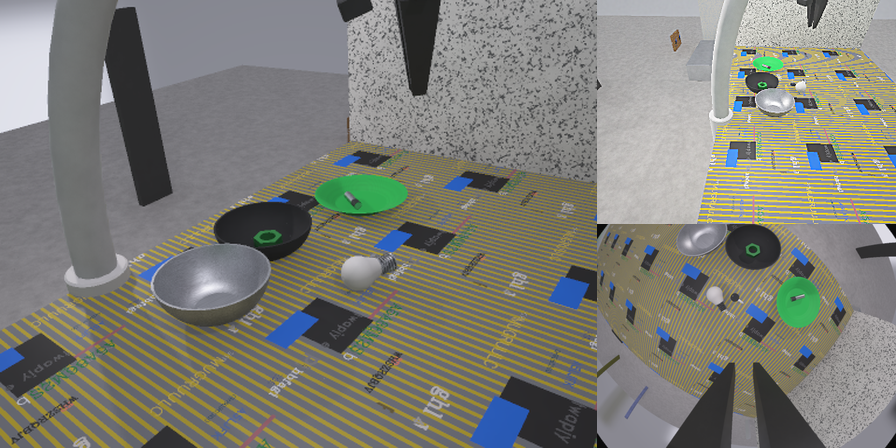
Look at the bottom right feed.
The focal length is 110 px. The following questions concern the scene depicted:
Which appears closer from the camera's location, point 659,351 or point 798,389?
point 659,351

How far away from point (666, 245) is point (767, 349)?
1.769ft

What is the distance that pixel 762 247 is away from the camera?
25.9cm

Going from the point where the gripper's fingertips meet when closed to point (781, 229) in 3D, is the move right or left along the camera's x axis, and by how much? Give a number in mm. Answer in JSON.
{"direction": "right", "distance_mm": 119}

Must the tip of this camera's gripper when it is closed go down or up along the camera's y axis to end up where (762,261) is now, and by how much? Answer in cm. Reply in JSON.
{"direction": "up", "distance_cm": 25.3}

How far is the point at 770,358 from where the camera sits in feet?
1.303

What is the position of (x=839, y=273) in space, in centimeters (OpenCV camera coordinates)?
(134.5, -90.0, 101.2)

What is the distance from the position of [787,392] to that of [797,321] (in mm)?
362

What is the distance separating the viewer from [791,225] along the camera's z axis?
2.592 ft

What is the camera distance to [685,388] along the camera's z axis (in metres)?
0.439

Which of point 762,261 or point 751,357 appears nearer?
point 762,261

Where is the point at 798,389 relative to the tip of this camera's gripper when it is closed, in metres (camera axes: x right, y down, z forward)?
(0.255, 0.225, 0.339)

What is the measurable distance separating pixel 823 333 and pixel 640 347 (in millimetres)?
819

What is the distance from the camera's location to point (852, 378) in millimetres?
248

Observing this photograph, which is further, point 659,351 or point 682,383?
point 682,383

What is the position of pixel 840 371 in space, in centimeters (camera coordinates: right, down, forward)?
(37.2, 14.3, 30.9)

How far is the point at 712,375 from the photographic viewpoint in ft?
1.352

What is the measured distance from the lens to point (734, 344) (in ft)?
1.211

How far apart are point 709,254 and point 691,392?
58.1 centimetres

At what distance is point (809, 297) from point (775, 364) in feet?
0.905

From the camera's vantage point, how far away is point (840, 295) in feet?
1.050

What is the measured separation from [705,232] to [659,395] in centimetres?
277.8

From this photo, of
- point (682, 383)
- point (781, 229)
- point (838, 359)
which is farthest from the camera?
point (682, 383)

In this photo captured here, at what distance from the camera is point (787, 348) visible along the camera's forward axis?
38.7cm

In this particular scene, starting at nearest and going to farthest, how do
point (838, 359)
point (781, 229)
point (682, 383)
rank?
point (781, 229), point (838, 359), point (682, 383)

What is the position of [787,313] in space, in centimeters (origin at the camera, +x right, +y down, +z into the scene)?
(13.1, -7.2, 33.3)

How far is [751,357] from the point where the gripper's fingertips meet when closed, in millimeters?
280
